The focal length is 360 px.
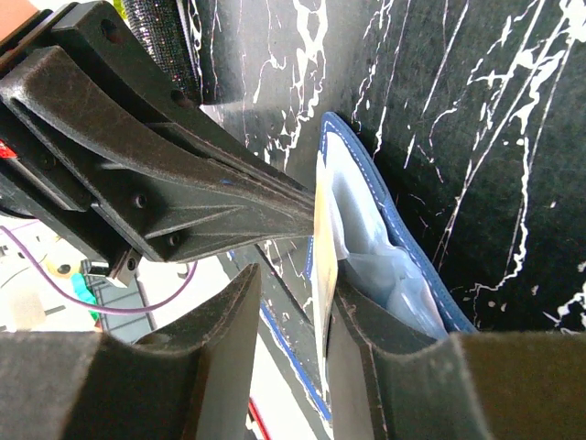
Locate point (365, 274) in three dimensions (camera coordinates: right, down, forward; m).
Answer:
(0.025, 0.018, 0.124)

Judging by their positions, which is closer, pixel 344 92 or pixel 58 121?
pixel 58 121

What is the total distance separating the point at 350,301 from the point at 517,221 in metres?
0.048

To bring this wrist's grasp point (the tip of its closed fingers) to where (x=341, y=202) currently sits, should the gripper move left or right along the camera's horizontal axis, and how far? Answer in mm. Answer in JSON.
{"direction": "right", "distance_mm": 19}

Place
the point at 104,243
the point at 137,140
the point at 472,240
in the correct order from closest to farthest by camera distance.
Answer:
the point at 472,240
the point at 137,140
the point at 104,243

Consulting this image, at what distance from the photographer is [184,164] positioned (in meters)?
0.135

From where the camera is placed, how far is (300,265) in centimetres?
22.6

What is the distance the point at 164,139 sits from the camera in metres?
0.134

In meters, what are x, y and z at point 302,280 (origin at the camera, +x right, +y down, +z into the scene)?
(0.006, 0.036, 0.230)

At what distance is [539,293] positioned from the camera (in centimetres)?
9.1

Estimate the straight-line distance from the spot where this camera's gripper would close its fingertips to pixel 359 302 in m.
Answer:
0.052

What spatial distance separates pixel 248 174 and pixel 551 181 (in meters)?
0.104

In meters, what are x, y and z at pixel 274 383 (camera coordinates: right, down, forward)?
(-0.021, 0.178, 0.399)

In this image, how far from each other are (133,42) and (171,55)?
15.9 cm

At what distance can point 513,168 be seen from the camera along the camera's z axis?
8.7 cm

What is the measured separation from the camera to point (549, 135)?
7.8 centimetres

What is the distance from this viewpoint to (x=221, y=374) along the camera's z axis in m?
0.069

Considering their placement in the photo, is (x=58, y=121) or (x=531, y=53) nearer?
(x=531, y=53)

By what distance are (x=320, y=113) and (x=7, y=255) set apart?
106.8 centimetres

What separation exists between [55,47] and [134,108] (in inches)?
1.22

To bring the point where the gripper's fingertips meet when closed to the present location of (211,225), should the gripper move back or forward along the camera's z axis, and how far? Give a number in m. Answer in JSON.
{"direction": "forward", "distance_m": 0.021}

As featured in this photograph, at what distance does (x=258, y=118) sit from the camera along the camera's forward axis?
21.3cm

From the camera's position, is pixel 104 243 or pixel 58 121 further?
pixel 104 243

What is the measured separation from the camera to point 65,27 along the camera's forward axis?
0.381ft

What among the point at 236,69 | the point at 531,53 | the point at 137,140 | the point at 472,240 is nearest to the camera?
the point at 531,53

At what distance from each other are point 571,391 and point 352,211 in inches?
3.92

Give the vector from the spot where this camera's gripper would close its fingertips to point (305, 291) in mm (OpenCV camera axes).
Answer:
(9, 24, 82)
